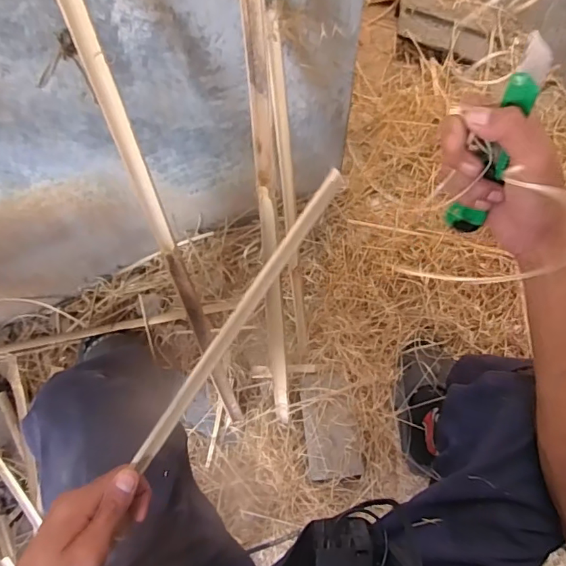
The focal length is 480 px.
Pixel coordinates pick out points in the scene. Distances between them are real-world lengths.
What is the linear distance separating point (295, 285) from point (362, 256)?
0.824 feet

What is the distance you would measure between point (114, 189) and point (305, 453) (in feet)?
2.036

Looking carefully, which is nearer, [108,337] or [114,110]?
[114,110]

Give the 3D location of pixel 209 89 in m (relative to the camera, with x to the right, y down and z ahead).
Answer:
(-0.112, -0.297, 0.807)

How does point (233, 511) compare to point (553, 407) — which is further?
point (233, 511)

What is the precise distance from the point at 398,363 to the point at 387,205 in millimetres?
398

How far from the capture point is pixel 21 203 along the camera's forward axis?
0.844 meters

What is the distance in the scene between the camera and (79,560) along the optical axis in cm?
34.4

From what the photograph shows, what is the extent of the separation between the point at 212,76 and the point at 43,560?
2.255 feet

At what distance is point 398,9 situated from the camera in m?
1.375

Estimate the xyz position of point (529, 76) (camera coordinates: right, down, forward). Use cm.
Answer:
(16.6, -13.6, 33.2)

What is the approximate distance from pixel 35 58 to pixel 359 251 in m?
0.683

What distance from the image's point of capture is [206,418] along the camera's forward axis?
96.3 centimetres

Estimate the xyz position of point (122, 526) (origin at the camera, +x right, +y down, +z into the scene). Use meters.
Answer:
(-0.137, 0.210, 0.394)

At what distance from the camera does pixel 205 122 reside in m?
0.861

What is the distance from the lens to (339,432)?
902mm

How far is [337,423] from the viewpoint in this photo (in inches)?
35.18

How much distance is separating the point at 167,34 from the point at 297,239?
46.9 cm

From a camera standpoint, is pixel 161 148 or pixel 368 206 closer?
pixel 161 148

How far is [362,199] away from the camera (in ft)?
3.859

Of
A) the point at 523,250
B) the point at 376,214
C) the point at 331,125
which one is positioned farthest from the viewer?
the point at 376,214

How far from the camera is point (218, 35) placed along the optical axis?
29.01 inches

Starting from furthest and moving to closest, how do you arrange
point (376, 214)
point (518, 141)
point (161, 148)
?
point (376, 214), point (161, 148), point (518, 141)
